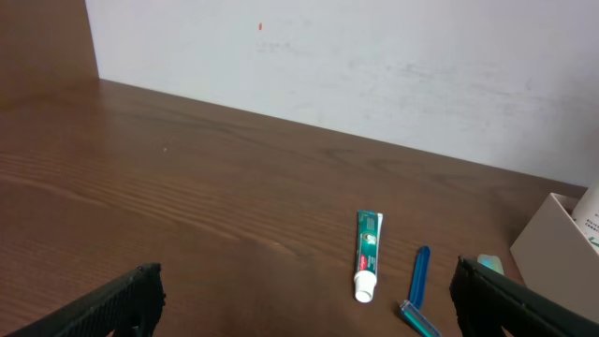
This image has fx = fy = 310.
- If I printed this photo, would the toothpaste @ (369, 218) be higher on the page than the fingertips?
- Yes.
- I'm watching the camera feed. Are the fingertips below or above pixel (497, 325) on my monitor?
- Above.
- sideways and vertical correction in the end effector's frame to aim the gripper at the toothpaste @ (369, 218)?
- 82 mm to the right, 145 mm down.
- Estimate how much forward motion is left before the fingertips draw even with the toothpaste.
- Around 237 mm.
